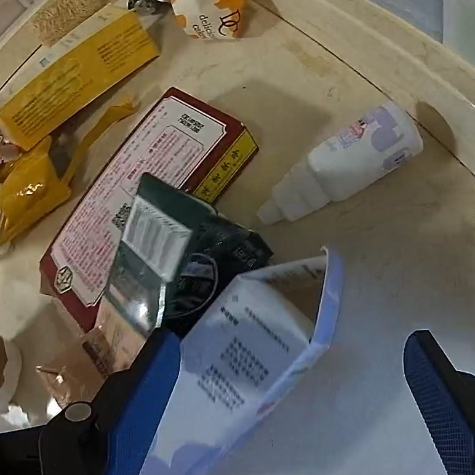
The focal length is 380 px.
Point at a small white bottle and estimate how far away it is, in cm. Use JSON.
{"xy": [381, 140], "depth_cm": 12.5}
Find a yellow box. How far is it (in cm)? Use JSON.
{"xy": [121, 45], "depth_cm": 17.8}
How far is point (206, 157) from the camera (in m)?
0.143
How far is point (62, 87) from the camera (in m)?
0.171
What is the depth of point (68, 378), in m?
0.121
